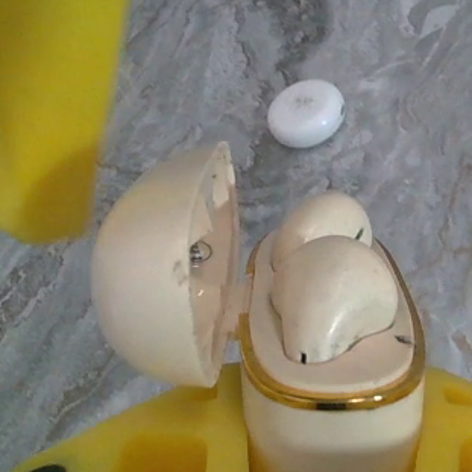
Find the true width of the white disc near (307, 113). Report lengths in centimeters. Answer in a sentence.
That'd be about 4.9 cm.
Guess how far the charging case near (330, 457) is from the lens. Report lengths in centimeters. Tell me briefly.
6.1 cm, roughly.
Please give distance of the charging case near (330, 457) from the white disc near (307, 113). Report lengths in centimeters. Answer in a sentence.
The distance is about 30.7 cm.
